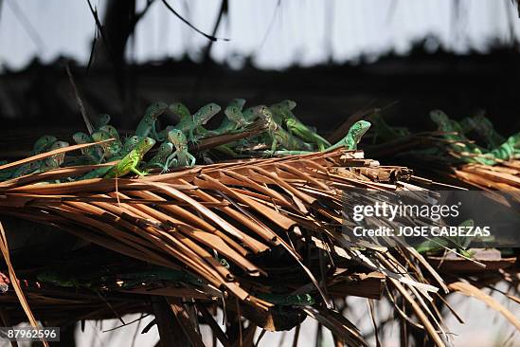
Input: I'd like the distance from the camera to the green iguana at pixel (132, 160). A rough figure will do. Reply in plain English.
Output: Depth: 1.9 meters.
